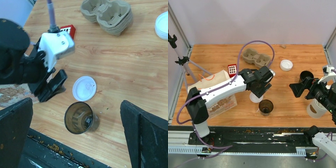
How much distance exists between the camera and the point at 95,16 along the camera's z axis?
1.838 feet

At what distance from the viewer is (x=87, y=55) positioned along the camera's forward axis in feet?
1.96

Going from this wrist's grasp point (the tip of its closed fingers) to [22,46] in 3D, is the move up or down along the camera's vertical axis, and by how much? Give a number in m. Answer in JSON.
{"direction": "up", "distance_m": 0.069}

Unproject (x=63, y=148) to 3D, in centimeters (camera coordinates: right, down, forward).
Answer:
(-7.1, 22.1, 50.9)

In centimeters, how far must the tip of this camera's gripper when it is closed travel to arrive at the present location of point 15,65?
13.5

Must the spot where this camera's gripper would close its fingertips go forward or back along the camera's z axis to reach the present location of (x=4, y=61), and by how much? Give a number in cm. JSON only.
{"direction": "forward", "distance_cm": 6.0}

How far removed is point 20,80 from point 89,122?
28.6 cm

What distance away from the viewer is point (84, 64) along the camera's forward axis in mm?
586

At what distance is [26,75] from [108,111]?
29.3 centimetres

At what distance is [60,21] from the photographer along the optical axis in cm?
74.5

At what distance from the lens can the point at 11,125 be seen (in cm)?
10.4

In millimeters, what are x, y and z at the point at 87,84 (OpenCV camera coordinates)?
(12, 3, 544)

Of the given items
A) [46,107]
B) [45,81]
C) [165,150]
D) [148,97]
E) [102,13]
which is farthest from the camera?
[46,107]

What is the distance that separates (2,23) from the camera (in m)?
0.20

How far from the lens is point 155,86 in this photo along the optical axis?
447 millimetres

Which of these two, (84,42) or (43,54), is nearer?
(43,54)

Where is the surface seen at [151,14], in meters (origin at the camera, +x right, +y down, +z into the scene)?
(0.245, -0.252, 0.541)

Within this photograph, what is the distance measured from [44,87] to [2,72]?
102mm

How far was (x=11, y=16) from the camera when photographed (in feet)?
2.86

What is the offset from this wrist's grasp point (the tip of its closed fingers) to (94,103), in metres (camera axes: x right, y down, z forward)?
(0.044, 0.050, 0.359)

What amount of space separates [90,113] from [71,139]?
11.0 cm

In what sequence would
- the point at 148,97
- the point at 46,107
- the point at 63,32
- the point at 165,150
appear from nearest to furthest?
1. the point at 165,150
2. the point at 63,32
3. the point at 148,97
4. the point at 46,107

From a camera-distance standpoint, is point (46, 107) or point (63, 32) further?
point (46, 107)

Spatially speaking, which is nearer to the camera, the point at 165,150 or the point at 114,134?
the point at 165,150

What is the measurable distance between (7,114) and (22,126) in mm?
27

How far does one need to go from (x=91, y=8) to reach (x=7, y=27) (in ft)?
1.62

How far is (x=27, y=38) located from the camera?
0.22m
